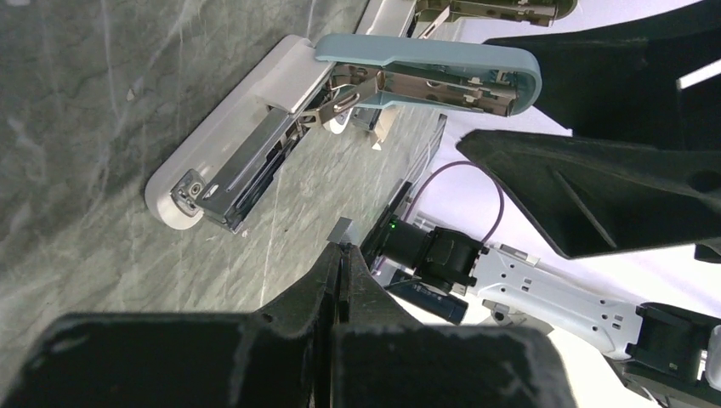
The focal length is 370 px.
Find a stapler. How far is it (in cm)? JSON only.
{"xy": [356, 71], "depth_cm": 16.3}
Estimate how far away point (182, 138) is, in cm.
14.2
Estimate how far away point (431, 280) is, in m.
0.521
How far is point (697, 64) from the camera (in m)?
0.151
